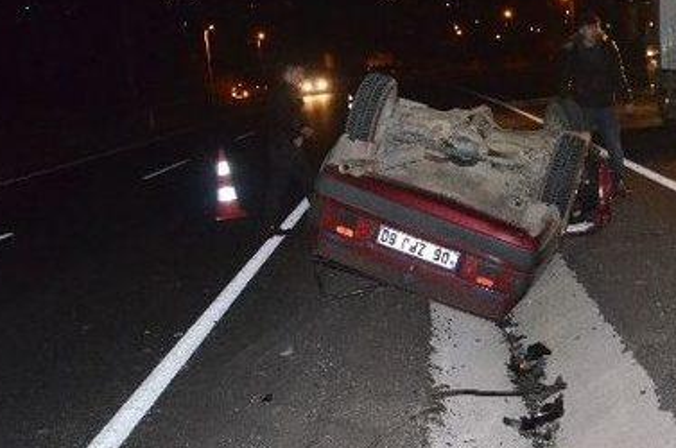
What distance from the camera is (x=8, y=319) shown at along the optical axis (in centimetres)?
726

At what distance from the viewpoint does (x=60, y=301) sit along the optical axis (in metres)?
7.63

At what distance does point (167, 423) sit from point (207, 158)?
573 inches

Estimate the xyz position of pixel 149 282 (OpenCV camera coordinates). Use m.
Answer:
(-1.57, 0.49, 7.95)

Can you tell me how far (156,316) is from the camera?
6.87 metres

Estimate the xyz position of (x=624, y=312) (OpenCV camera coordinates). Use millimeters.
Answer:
(1826, 569, 5712)

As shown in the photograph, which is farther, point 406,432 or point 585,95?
point 585,95

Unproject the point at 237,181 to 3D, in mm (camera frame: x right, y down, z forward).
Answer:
(-1474, -631, 13781)

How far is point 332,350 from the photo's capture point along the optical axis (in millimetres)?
5720

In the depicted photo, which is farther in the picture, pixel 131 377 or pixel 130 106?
pixel 130 106

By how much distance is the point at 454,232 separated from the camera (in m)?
5.15

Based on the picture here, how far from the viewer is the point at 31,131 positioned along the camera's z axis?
3002 cm

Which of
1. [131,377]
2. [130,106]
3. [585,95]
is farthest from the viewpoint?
[130,106]

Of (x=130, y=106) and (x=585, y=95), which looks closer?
(x=585, y=95)

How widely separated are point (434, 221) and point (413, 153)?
78cm

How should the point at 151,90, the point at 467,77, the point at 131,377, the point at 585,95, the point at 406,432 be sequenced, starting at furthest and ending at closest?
the point at 467,77 > the point at 151,90 > the point at 585,95 > the point at 131,377 > the point at 406,432

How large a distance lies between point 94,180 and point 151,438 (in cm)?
1273

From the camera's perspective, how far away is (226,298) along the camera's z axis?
7119 millimetres

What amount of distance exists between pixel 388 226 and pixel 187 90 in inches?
1873

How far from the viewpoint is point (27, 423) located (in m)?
5.10

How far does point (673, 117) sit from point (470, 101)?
52.6 ft

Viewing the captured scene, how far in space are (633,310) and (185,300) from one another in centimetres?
339

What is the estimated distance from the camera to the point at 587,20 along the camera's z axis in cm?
917
